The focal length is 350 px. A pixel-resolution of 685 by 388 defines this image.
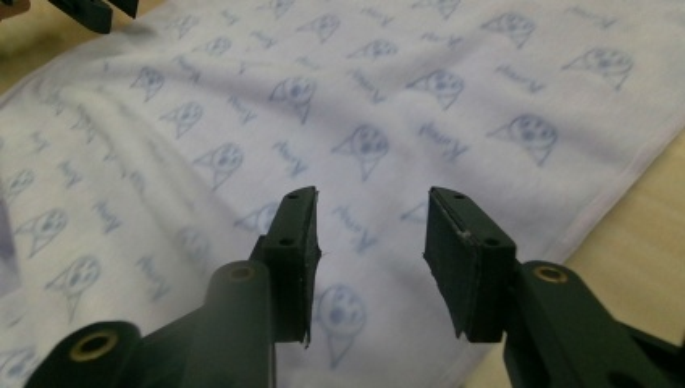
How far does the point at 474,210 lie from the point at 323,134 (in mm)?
117

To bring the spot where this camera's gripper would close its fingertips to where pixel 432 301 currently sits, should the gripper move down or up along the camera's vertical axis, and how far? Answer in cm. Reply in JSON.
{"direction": "down", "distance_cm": 3.5}

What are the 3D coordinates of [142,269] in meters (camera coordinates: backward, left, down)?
(-0.166, 0.094, 0.036)

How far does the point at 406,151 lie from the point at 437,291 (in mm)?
70

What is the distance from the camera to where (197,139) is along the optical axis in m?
0.205

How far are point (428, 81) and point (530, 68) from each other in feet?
0.173

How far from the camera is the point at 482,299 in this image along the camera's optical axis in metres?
0.074

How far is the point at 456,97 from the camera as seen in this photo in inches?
7.26

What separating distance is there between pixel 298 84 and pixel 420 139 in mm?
87

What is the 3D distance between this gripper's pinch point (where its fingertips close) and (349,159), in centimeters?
6.9

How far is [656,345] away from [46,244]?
0.247 metres

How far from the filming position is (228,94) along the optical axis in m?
0.223

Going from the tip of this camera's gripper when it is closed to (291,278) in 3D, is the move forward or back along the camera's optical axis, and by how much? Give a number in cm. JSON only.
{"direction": "back", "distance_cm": 3.9}

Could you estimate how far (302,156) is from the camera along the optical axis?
0.607 feet

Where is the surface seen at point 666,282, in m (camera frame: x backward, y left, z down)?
(-0.125, -0.117, 0.032)

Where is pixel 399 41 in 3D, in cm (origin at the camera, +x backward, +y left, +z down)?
(-21.7, -3.6, -9.4)

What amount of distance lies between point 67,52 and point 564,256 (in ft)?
1.261

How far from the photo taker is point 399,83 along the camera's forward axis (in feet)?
0.649

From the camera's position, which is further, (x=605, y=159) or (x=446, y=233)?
(x=605, y=159)

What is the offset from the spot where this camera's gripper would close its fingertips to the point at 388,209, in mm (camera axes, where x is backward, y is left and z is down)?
(-46, -12, 1)

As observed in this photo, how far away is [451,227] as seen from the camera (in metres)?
0.084

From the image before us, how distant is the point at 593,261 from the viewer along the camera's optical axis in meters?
0.136

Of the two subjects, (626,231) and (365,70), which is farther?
(365,70)

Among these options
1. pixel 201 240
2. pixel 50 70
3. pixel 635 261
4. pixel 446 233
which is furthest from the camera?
pixel 50 70

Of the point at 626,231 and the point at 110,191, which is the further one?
the point at 110,191

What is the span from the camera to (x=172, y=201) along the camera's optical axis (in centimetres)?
18.3

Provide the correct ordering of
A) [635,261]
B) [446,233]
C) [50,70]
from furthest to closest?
[50,70] > [635,261] > [446,233]
